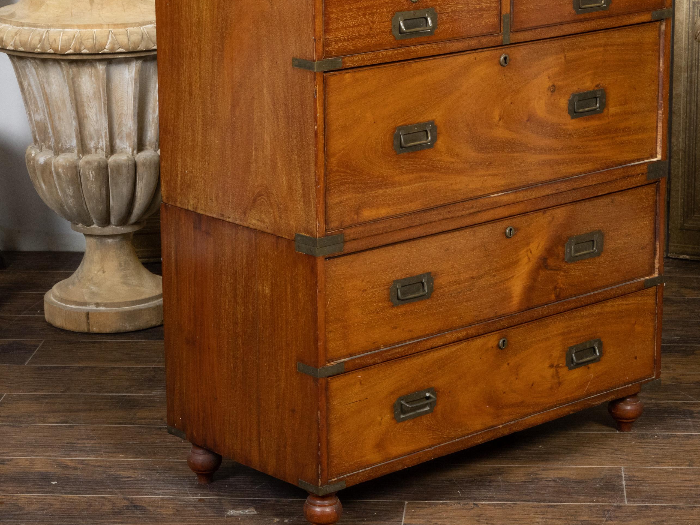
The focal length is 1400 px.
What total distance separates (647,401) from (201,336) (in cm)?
115

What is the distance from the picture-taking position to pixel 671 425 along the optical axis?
3.22 m

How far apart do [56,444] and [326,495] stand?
29.8 inches

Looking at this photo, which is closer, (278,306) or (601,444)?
(278,306)

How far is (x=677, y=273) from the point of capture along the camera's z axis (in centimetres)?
431

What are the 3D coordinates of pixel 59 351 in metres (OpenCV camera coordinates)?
(-0.77, 0.24, 3.78)

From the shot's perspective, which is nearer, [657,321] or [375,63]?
[375,63]

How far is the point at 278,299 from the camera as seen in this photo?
8.71ft

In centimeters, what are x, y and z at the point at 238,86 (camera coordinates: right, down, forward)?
(-21, -33, 262)

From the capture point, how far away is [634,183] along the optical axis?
9.96 ft

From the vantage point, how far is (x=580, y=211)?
296 centimetres

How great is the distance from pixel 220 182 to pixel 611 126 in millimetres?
856

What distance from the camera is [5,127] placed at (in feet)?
15.0

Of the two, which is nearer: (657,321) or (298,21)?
(298,21)

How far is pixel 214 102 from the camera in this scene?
2681 mm

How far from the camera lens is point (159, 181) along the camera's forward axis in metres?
3.92

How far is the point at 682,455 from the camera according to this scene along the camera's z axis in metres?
3.06

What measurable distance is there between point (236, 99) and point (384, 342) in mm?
545

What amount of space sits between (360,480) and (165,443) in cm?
63

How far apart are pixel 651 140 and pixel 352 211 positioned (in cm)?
82

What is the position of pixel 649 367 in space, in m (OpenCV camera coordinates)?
(0.69, 0.24, 3.20)
